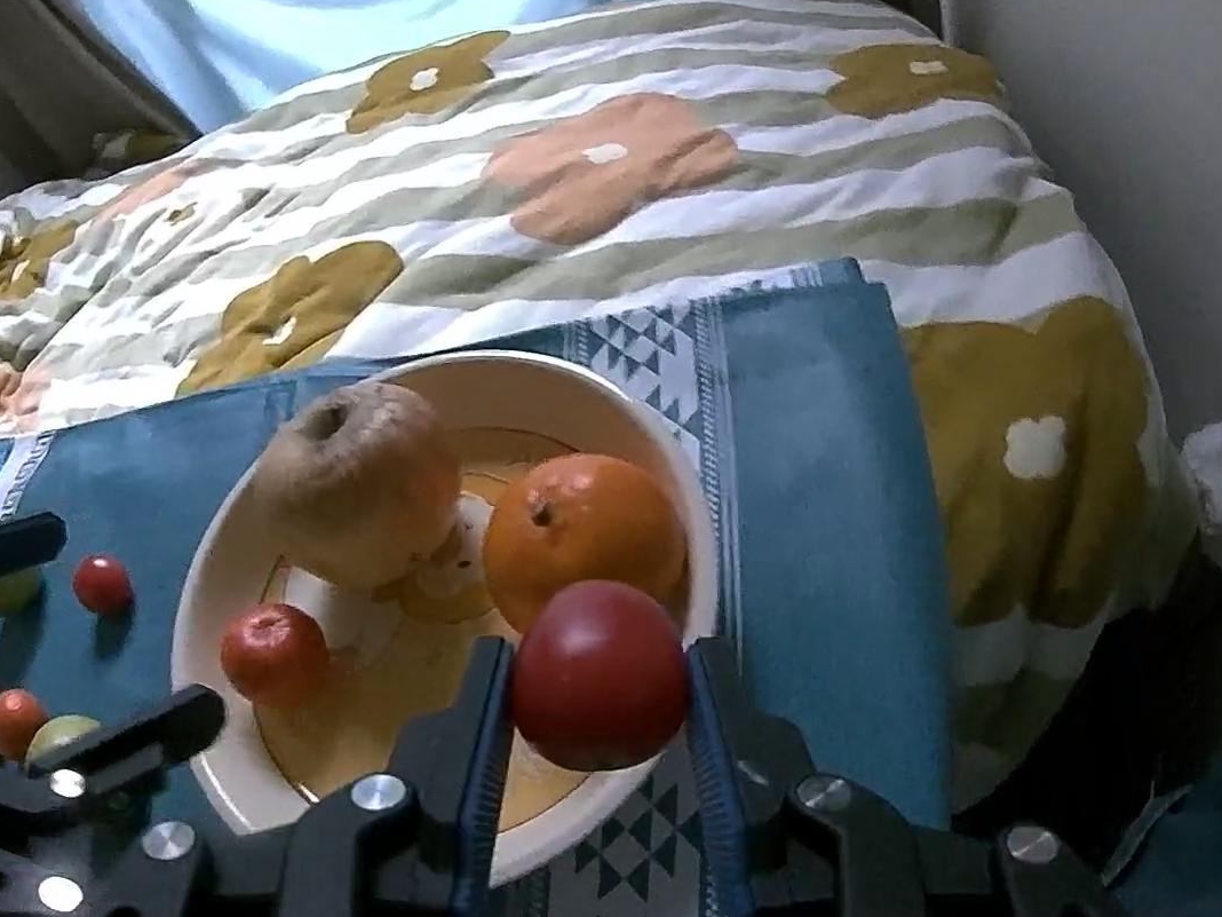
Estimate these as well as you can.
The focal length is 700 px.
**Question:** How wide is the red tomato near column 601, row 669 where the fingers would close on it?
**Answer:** 0.028 m

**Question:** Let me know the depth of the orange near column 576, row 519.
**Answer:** 0.192 m

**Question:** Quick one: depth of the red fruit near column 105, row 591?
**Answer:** 0.277 m

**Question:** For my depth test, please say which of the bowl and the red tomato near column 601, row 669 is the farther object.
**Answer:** The bowl

